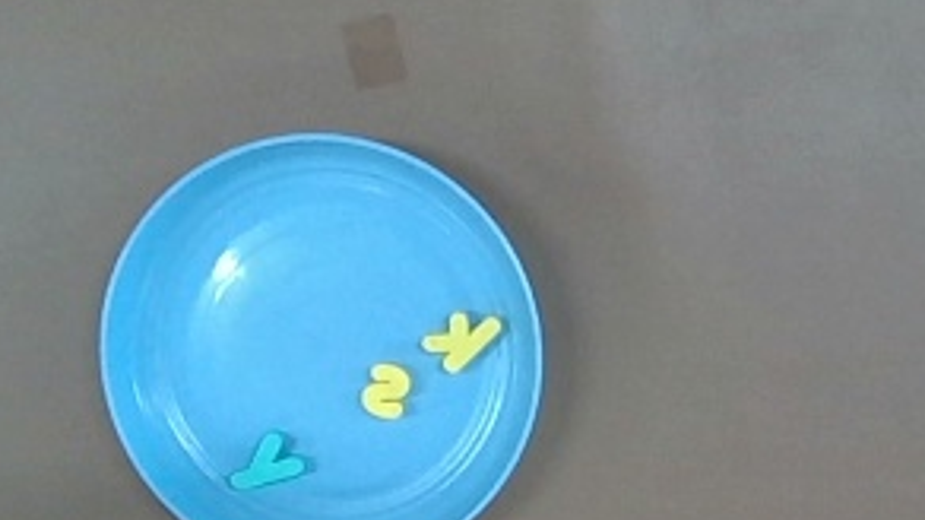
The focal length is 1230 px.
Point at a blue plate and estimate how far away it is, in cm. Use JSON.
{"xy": [277, 293], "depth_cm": 56.3}
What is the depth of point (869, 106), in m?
0.557
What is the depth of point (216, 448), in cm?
57.3
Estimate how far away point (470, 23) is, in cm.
55.1
